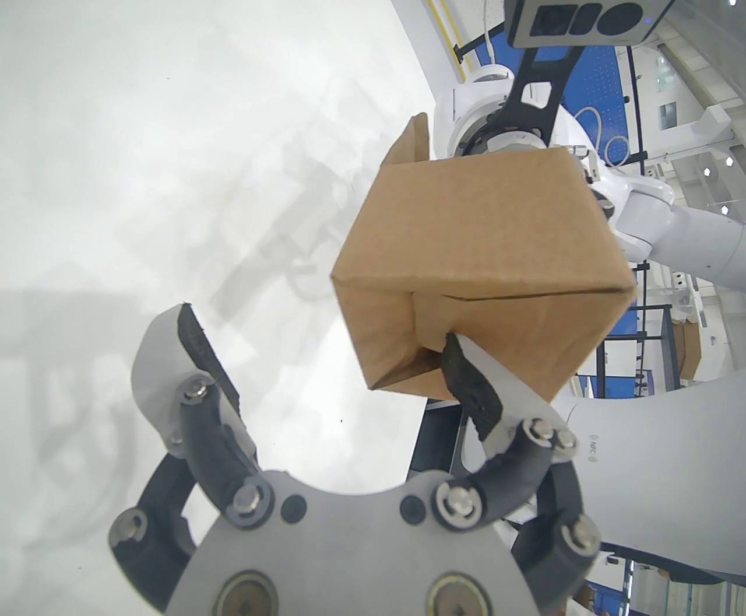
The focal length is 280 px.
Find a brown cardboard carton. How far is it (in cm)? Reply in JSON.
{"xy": [484, 233], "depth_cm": 8.4}
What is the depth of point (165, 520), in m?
0.07
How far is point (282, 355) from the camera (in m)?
0.25
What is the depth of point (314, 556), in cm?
4.8
